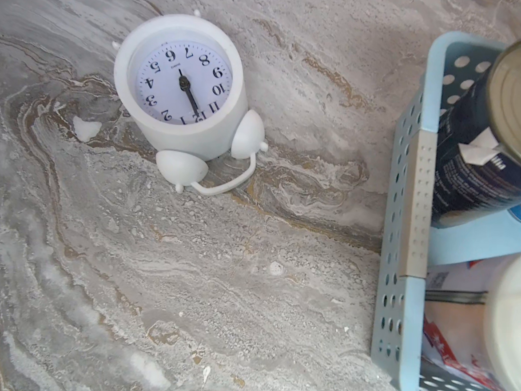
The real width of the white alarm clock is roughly 0.078 meters.
